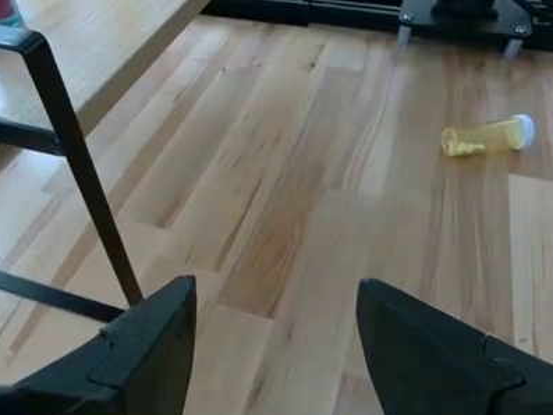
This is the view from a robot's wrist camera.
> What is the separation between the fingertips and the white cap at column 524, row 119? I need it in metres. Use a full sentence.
The Euclidean distance from the gripper fingertips to the white cap at column 524, row 119 is 0.317 m.
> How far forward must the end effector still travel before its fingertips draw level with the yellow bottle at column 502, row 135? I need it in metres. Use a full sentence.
Counting only the direction the gripper points, the yellow bottle at column 502, row 135 is ahead of the jaw tips by 0.250 m.
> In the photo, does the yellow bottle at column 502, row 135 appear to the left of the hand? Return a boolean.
False
